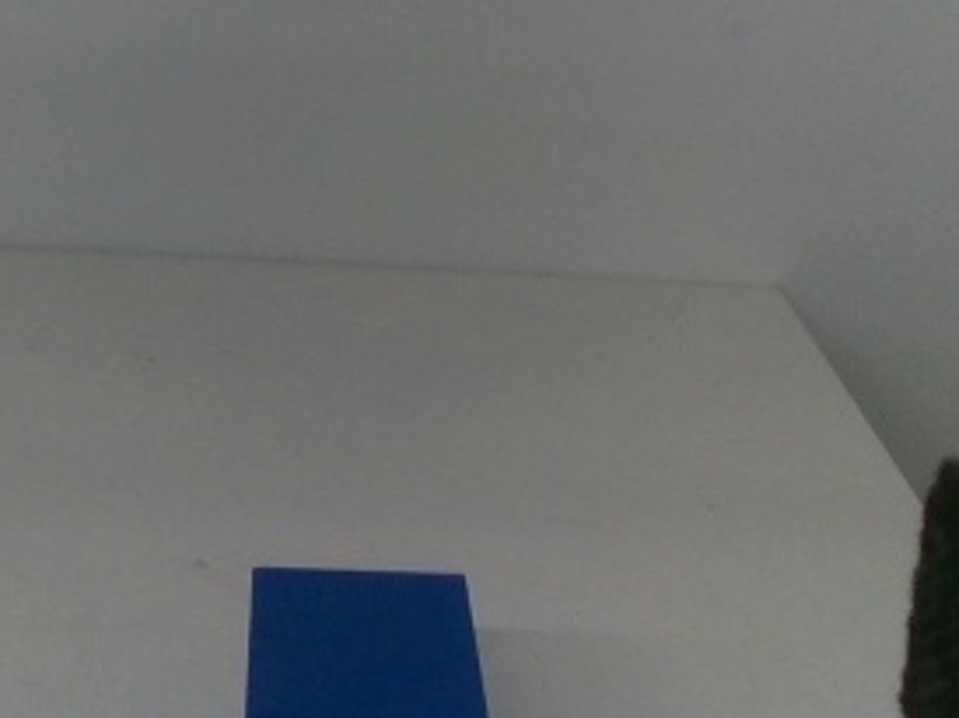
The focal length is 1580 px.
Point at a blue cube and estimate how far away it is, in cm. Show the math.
Pixel: (362, 667)
Opposite edges: (250, 668), (481, 668)
Apparent size = 481 - 250 = 231 px
Actual size ≈ 4.9 cm
Distance = focal length · actual size / apparent size = 1580 · 4.9 / 231 = 33.5 cm
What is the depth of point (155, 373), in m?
0.569
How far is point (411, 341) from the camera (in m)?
0.609
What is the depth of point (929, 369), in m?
0.703
